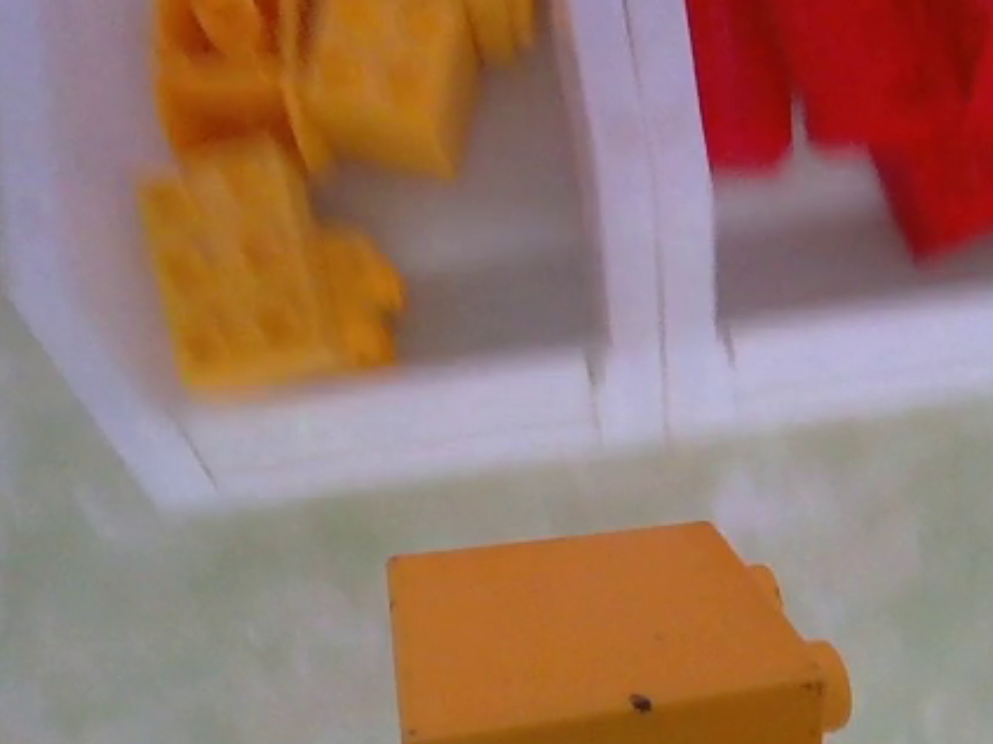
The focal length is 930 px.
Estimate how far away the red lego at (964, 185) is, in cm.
23.2
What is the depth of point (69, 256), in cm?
17.3
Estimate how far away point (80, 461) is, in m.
0.245
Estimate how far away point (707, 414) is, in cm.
21.6
